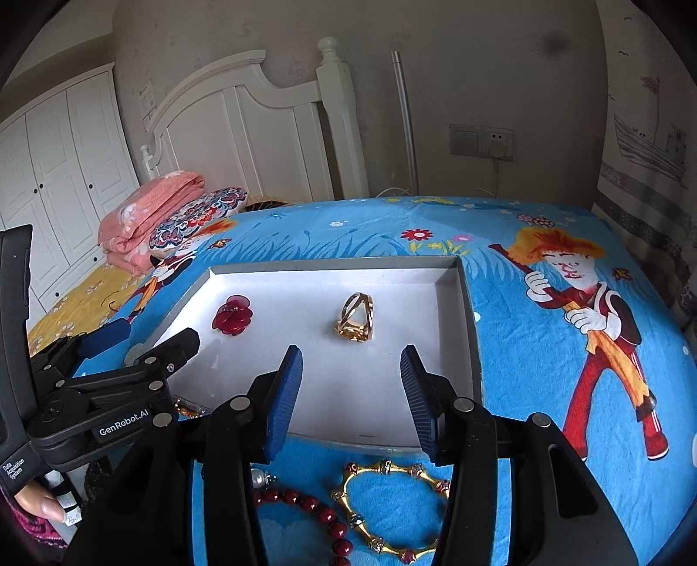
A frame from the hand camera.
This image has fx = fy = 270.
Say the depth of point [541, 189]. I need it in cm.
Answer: 56.6 centimetres.
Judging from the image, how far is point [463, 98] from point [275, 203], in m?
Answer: 0.685 metres.
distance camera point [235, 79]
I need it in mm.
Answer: 695 millimetres.
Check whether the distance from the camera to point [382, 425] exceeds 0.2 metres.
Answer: No.
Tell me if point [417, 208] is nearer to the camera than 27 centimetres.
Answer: No.
